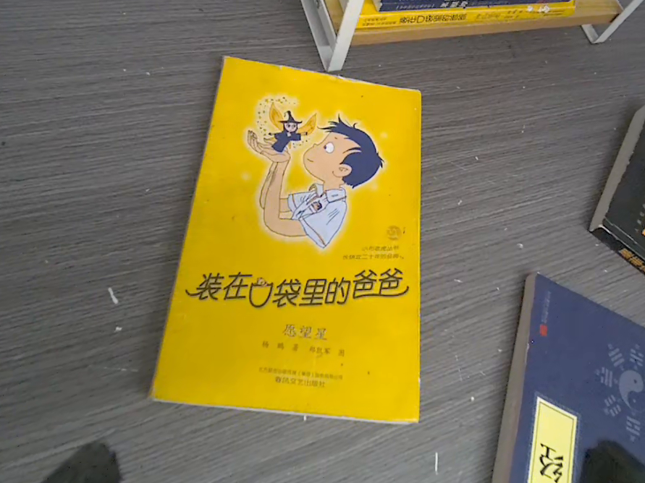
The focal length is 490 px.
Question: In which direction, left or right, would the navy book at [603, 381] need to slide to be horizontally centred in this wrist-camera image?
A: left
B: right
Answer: A: left

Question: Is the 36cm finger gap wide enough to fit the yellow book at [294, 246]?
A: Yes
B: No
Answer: A: Yes

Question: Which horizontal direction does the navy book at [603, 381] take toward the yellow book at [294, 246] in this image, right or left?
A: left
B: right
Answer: A: left

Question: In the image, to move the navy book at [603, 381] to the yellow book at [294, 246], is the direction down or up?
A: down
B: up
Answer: B: up

